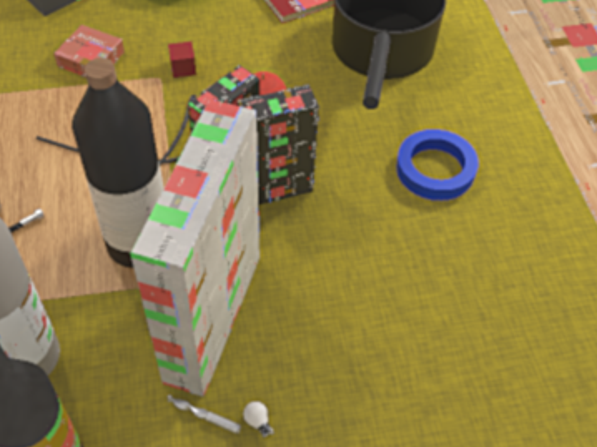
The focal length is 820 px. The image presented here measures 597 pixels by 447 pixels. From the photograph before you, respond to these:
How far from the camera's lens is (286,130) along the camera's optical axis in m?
1.02

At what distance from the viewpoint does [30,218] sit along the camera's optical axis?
109.0cm

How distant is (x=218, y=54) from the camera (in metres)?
1.30

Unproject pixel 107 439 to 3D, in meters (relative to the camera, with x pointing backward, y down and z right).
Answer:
(-0.927, 0.245, -0.217)

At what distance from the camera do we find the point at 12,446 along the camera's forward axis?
75.4cm

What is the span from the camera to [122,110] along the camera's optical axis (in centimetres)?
86.3

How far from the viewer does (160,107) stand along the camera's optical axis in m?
1.23

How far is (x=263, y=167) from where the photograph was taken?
3.497 feet

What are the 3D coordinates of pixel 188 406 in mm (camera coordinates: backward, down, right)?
(-944, 210, -126)

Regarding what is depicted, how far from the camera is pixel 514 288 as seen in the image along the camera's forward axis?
1.06m

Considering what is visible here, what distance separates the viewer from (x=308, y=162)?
3.568 ft
